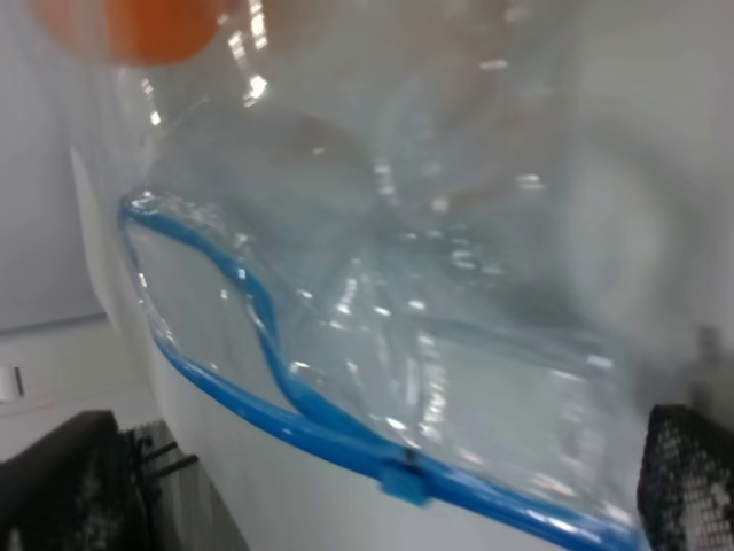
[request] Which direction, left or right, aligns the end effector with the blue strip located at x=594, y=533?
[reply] right
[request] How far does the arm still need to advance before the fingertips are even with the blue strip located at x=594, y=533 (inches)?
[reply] 0.6 in
